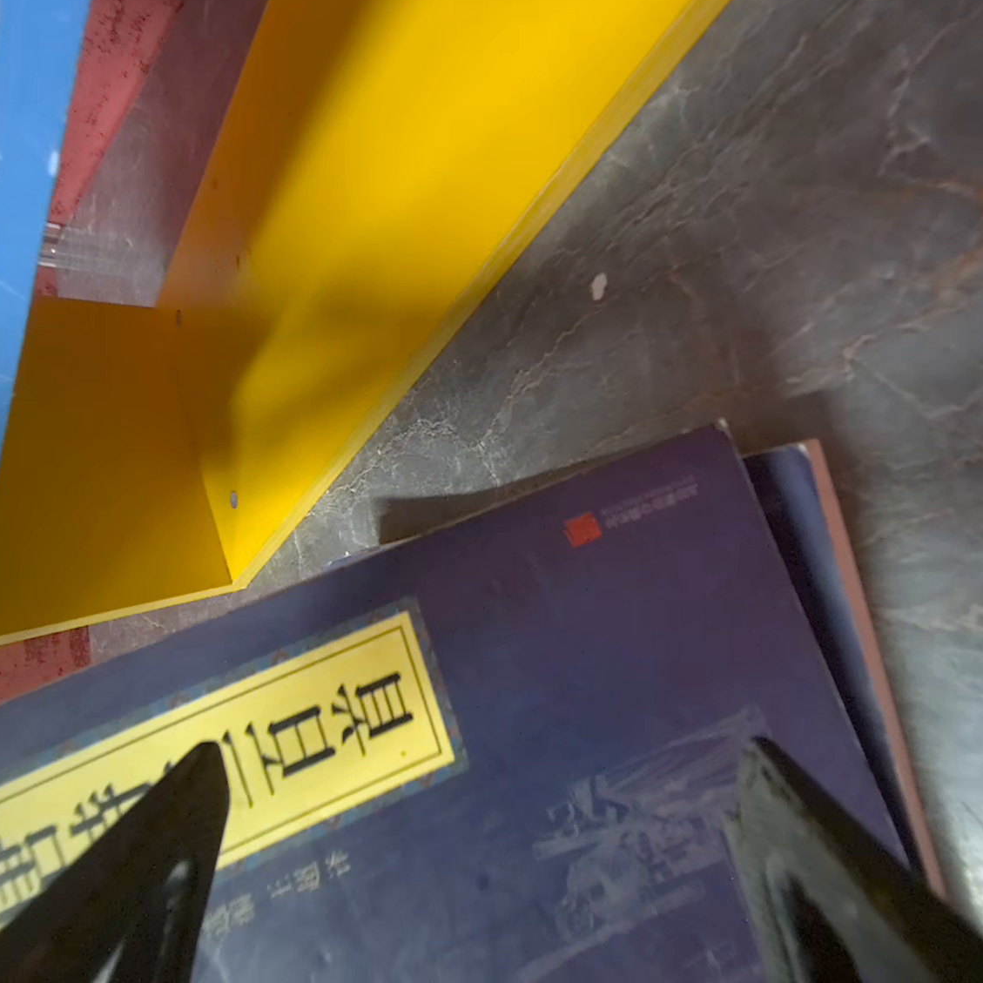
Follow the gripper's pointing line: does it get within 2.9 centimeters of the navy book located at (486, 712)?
yes
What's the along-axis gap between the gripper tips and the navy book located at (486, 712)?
~27 millimeters
